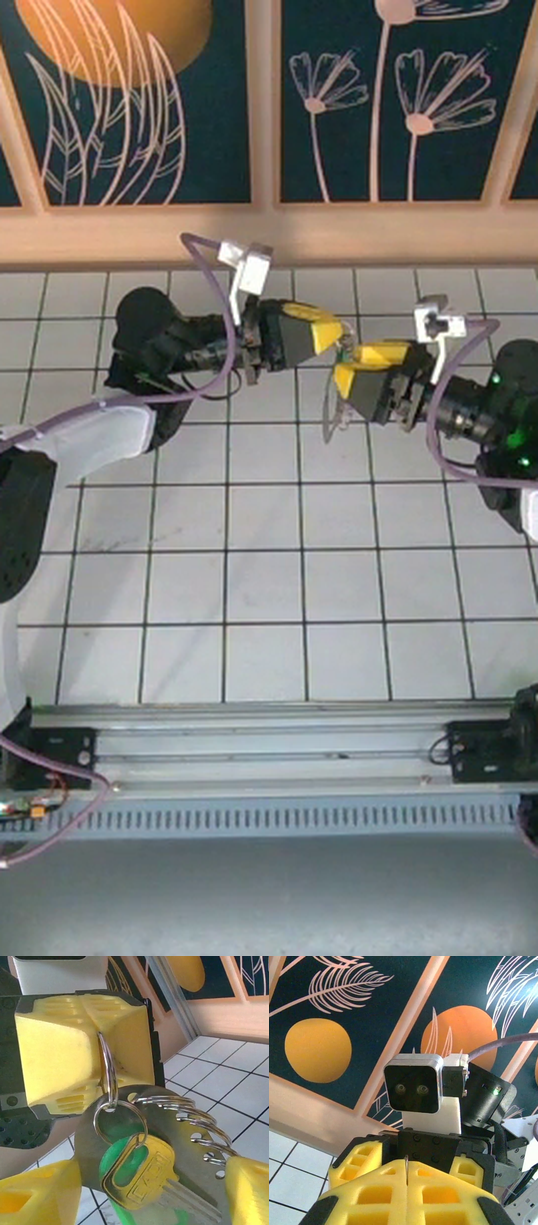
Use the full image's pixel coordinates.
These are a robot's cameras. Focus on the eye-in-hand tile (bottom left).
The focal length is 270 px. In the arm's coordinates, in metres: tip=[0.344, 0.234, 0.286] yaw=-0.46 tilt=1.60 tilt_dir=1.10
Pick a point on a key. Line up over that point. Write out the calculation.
Key: pixel (139, 1173)
Spot straight below the gripper: (152, 1172)
Gap right in the picture ≈ -0.004 m
Gap up in the picture ≈ 0.001 m
Picture right, in the arm's axes = (cos(yaw), sin(yaw)) = (cos(-0.46), sin(-0.46)) = (0.896, -0.444)
Picture up, in the arm's axes = (-sin(yaw), cos(yaw)) = (0.444, 0.896)
Move = gap right × picture right + gap up × picture up = -0.004 × (0.896, -0.444) + 0.001 × (0.444, 0.896) = (-0.003, 0.003) m
New position = tip + move = (0.344, 0.234) + (-0.003, 0.003) = (0.341, 0.237) m
Length of the move = √((-0.003)² + 0.003²) = 0.004 m
Lined up before the move (within 0.02 m)? 0.004 < 0.02, so yes
